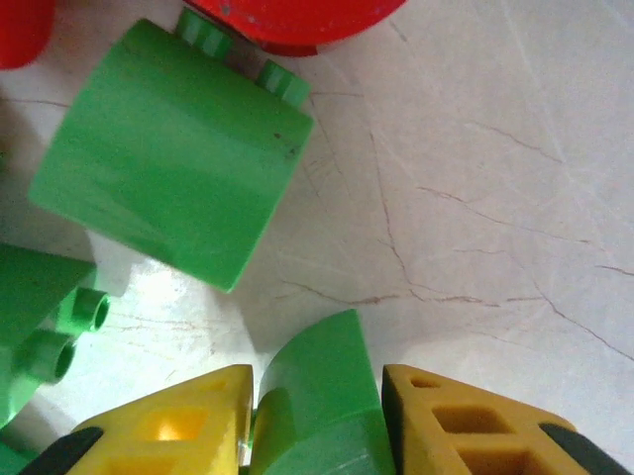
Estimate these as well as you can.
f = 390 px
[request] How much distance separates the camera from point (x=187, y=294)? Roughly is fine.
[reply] Point (x=187, y=294) sits about 0.10 m away.
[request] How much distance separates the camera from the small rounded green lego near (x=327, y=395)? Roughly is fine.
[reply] The small rounded green lego near (x=327, y=395) sits about 0.08 m away.
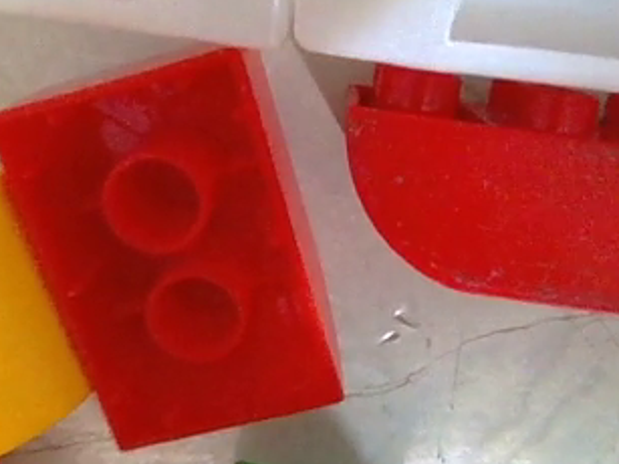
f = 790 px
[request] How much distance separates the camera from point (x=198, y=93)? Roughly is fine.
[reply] Point (x=198, y=93) sits about 0.09 m away.
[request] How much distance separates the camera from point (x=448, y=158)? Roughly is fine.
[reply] Point (x=448, y=158) sits about 0.09 m away.
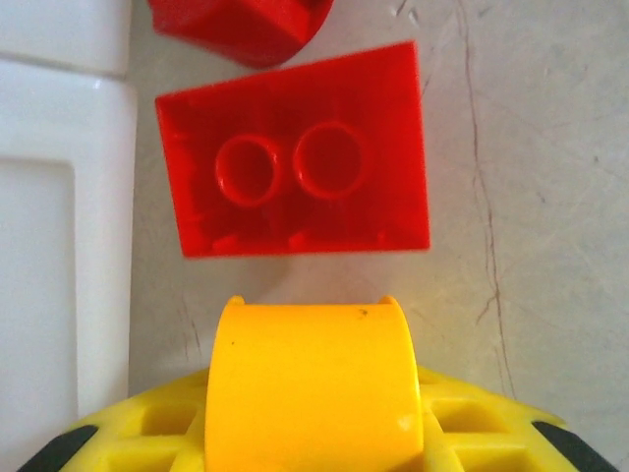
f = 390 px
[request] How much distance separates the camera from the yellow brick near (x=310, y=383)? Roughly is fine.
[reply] The yellow brick near (x=310, y=383) sits about 0.06 m away.
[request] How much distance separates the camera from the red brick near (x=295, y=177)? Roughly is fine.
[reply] The red brick near (x=295, y=177) sits about 0.07 m away.
